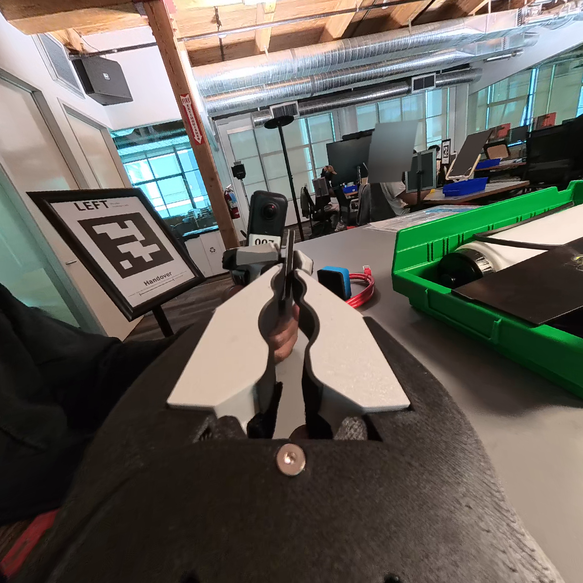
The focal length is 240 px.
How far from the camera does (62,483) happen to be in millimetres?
215

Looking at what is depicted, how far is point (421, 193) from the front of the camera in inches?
84.35

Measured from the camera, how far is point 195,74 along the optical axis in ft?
12.170

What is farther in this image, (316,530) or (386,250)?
(386,250)

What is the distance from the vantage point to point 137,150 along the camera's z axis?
4.431m

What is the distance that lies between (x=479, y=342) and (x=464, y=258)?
0.095 metres

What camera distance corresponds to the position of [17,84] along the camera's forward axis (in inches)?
83.30

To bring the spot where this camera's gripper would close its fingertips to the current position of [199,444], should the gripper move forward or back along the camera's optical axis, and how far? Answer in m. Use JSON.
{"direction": "back", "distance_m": 0.100}

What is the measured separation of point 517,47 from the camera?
464.6 centimetres

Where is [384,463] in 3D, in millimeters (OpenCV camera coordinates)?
(19, 36, 51)

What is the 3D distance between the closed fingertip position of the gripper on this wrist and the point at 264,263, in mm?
28

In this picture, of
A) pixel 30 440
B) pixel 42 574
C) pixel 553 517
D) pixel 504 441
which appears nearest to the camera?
pixel 42 574

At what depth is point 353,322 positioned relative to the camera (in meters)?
0.094

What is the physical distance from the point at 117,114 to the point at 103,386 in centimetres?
478.3

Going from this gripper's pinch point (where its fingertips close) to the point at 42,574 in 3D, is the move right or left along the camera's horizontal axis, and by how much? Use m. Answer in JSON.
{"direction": "left", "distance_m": 0.038}

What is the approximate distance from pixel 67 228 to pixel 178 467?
64.9cm

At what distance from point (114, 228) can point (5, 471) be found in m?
0.517

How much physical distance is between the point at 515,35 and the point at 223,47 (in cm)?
529.5

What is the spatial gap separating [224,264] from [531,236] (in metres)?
0.333

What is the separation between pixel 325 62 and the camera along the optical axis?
13.155 feet

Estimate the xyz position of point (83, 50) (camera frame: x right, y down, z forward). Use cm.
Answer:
(-262.0, -302.8, 307.4)

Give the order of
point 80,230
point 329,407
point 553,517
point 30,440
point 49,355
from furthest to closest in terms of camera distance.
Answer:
point 80,230 > point 49,355 > point 30,440 > point 553,517 > point 329,407

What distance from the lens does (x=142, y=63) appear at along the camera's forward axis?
133.50 inches

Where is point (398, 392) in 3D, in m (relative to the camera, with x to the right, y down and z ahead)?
(0.030, 0.029, 0.069)

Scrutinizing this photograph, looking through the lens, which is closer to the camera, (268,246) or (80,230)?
(268,246)

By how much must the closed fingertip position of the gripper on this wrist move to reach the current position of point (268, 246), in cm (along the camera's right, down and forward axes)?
(-1.4, -1.7, 2.2)
